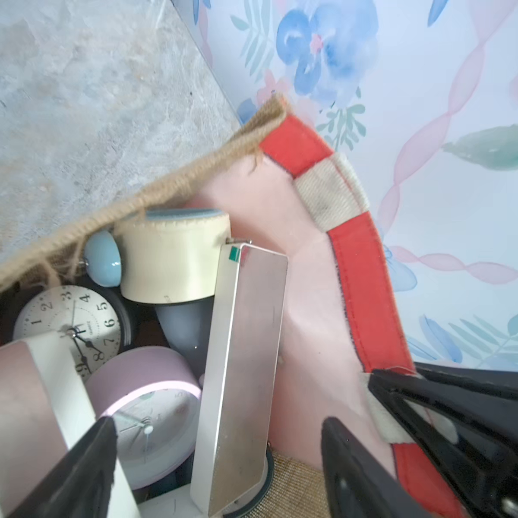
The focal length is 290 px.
Question: Would you need to slide right to line up with the clock at (85,310)?
Options: No | Yes
Answer: No

Question: In the direction the gripper is pointing, how far off is the clock at (85,310)?
Options: 2.1 in | 4.4 in
Answer: 4.4 in

